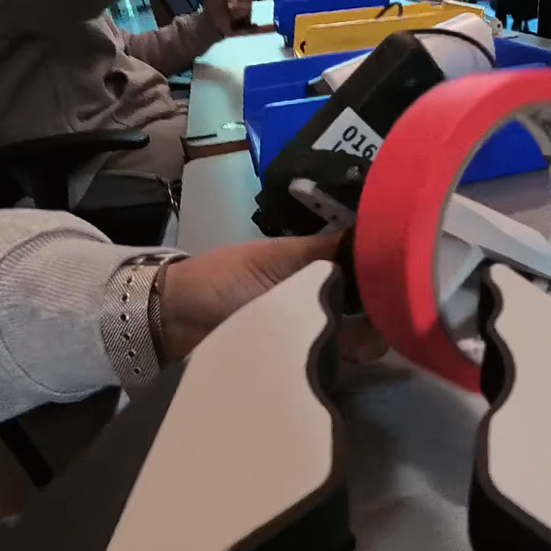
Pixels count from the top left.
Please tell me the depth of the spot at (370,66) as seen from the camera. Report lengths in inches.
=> 10.6 in
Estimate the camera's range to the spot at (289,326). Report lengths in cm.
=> 10.6 cm
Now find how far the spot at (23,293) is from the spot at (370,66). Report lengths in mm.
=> 198 mm
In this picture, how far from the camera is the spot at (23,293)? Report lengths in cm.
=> 29.3 cm
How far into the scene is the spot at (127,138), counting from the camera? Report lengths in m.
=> 0.976 m
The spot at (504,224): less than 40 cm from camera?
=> yes
